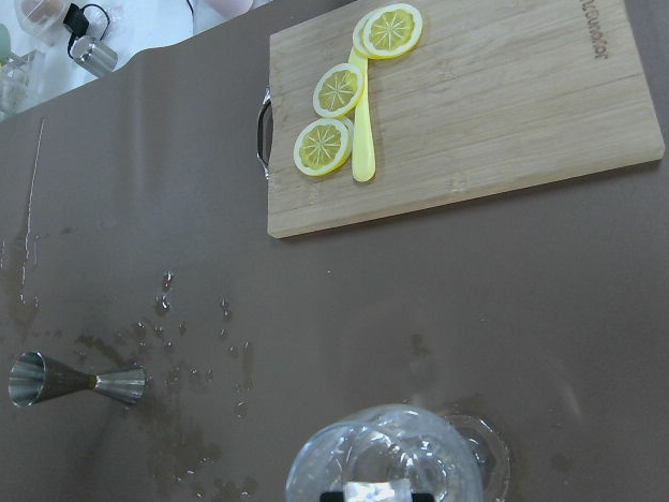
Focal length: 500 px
Tell me how far into the scene the spot at (290, 386) sits, measured from the camera.
=> 44.1 centimeters
How much distance separates the camera from the spot at (645, 404)?
=> 32.1 centimeters
Please compare the spot at (182, 338) and the spot at (655, 46) and say which is nearer to the camera.
=> the spot at (655, 46)
What is the depth value of the spot at (456, 102)?
=> 42.5 centimeters
What's the z-distance of the spot at (617, 118) from the camera?
=> 36.4 centimeters
So how far away from us is the spot at (38, 329) in this picture?
=> 62.0 centimeters
